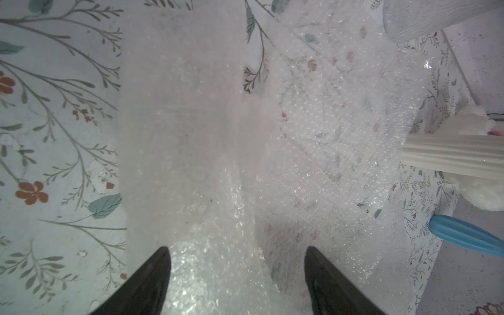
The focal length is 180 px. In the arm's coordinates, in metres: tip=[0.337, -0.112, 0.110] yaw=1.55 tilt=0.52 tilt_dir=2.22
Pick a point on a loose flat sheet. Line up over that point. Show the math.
Loose flat sheet: pixel (341, 122)
Spot straight below the gripper: (200, 192)
Error right in the picture ≈ 0.203 m
Error up in the picture ≈ 0.069 m
Picture right, in the arm's axes = (cos(yaw), sin(yaw)) = (cos(1.55), sin(1.55)) = (0.021, 1.000)
Picture up, in the arm's axes = (-sin(yaw), cos(yaw)) = (-1.000, 0.021)
Move = error right × picture right + error up × picture up = 0.203 × (0.021, 1.000) + 0.069 × (-1.000, 0.021) = (-0.065, 0.204) m
Target = tip + move = (0.337, -0.112) + (-0.065, 0.204) = (0.272, 0.092) m
Length of the move = √((-0.065)² + 0.204²) = 0.214 m
Lined up before the move (within 0.02 m)? 0.214 ≥ 0.02, so no
